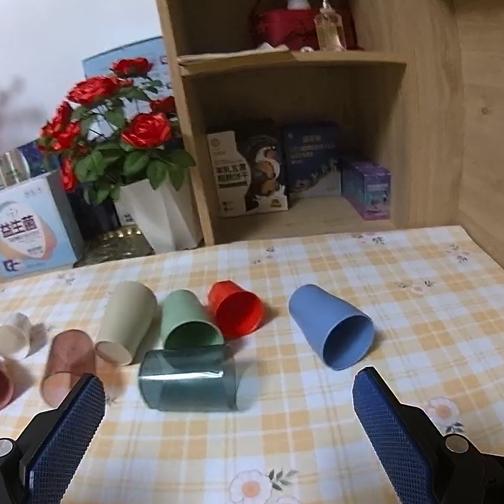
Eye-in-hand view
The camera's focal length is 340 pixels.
If the wrist rolled 180 degrees so the camera is upside down, would the green cup at (187, 328) show up to the left or right of the small white cup at (11, 340)? Answer in JSON.
Answer:
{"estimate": "left"}
If this photo were flipped top-to-bottom, on which side would the blue cup at (351, 328) appear, left or right? Answer in JSON.
Answer:
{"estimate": "right"}
If a laser pointer held at the green cup at (187, 328) put its dot on the small white cup at (11, 340), in which direction across the image was it shining, left or right? Answer in JSON.
Answer:
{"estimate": "left"}
